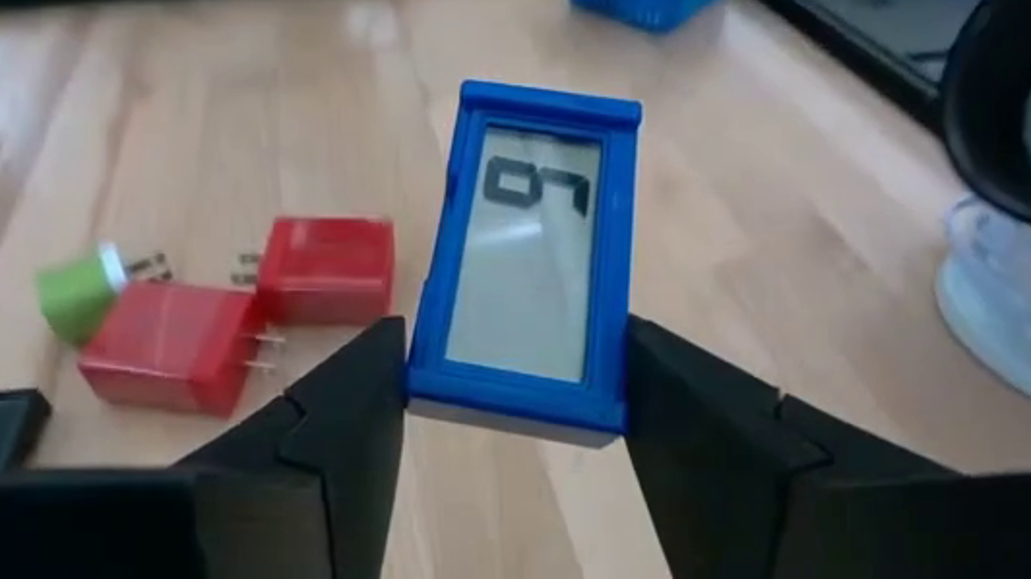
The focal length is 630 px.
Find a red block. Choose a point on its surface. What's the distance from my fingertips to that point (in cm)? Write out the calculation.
Where the fingertips would meet: pixel (507, 341), depth ≈ 10.9 cm
Red block: pixel (165, 357), depth ≈ 23.7 cm
Ahead = object depth − fingertip depth = 23.7 − 10.9 = 12.8 cm
Right of the fingertips ≈ -11.7 cm
Down from the fingertips ≈ 2.8 cm
Total distance = √(ahead² + right² + down²) = √(12.8² + (-11.7)² + 2.8²) = 17.6 cm
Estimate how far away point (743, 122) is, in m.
0.394
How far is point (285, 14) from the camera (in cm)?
50.3
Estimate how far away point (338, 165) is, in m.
0.362
